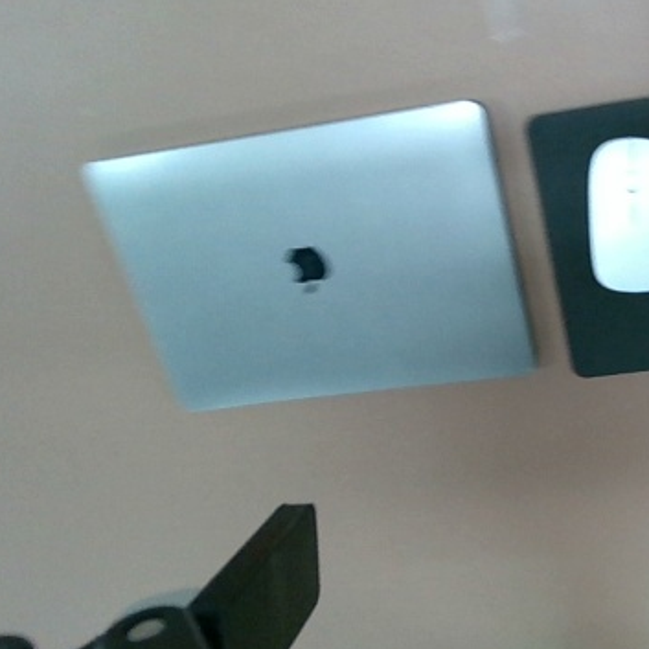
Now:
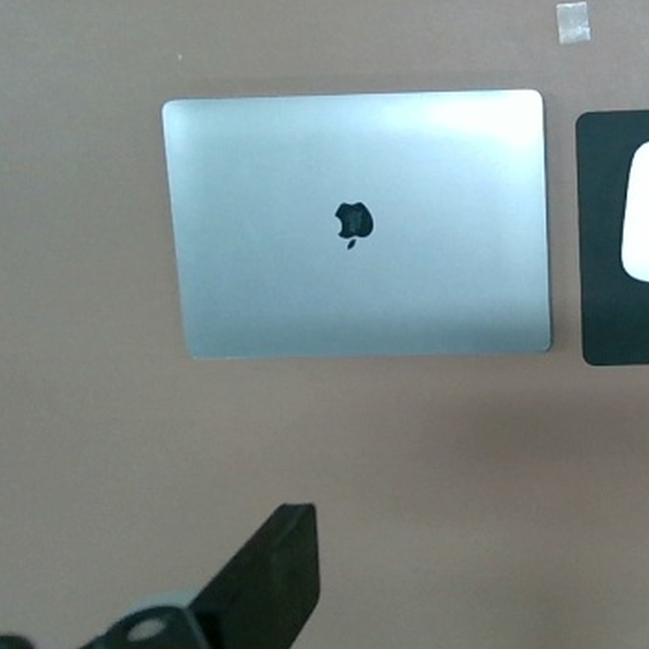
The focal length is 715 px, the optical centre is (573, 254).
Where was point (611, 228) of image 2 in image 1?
[582, 239]
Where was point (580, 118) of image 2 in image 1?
[530, 122]
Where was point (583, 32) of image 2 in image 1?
[517, 21]
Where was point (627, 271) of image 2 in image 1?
[604, 284]
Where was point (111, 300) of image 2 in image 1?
[92, 364]
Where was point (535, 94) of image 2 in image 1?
[472, 105]
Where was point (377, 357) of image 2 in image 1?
[362, 392]
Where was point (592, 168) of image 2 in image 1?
[551, 176]
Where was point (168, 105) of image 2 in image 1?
[87, 168]
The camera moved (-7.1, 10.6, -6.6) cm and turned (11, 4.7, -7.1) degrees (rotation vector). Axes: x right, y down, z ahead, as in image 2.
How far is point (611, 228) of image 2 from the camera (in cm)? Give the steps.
In image 1: (582, 239)
Lens distortion: small
Corrected for the turn = (582, 239) rotated by (-11, -4.7, 7.1) degrees = (516, 375)
Disparity in y = 375 - 228 = 147 px
Pixels from centre = 375 - 254 = 121 px
Depth = (focal length * move down - pixels from centre * move ahead) / disparity = (715 * 10.6 - 121 * (-6.6)) / 147 = (7579 - (-798.6)) / 147 = 8377.6 / 147 = 57.0 cm
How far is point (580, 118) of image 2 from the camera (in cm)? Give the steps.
In image 1: (530, 122)
Lens distortion: small
Corrected for the turn = (530, 122) rotated by (-11, -4.7, 7.1) degrees = (480, 252)
Disparity in y = 252 - 118 = 134 px
Pixels from centre = 252 - 254 = -2 px
Depth = (focal length * move down - pixels from centre * move ahead) / disparity = (715 * 10.6 - (-2) * (-6.6)) / 134 = (7579 - 13.2) / 134 = 7565.8 / 134 = 56.5 cm
